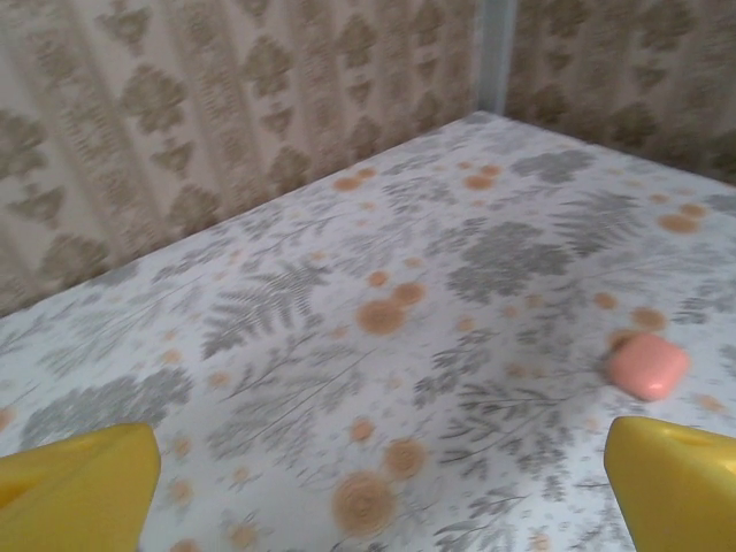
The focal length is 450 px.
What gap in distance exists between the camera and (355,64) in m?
0.624

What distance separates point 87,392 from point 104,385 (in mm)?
13

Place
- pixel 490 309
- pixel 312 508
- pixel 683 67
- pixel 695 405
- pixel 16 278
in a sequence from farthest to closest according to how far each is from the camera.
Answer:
pixel 683 67, pixel 16 278, pixel 490 309, pixel 695 405, pixel 312 508

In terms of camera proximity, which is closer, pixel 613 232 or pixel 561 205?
pixel 613 232

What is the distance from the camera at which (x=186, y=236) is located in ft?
1.851

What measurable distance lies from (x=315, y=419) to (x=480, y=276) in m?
0.224

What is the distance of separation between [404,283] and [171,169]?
30.0cm

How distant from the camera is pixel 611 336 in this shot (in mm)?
390

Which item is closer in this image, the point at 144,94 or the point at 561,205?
the point at 144,94

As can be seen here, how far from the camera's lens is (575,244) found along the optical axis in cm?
49.4

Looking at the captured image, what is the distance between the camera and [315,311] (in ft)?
1.437

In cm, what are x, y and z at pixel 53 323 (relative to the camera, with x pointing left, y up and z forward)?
(32.1, -4.7, 44.7)

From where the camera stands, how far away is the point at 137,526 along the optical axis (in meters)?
0.090

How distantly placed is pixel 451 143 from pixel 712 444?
68.8 cm

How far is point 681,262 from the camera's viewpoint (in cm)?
45.8

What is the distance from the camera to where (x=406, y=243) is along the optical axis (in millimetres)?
514

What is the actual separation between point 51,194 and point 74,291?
106 millimetres

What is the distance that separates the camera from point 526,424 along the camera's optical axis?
330 millimetres

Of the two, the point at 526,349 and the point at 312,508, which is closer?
the point at 312,508

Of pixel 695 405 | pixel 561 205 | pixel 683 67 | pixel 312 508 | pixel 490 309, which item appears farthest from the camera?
pixel 683 67

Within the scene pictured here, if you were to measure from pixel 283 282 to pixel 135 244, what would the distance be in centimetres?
19.7

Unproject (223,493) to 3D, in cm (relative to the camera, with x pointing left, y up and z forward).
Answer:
(10.1, -14.9, 30.4)

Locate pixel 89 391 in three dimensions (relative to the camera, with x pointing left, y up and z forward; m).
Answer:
(0.241, -0.098, 0.379)
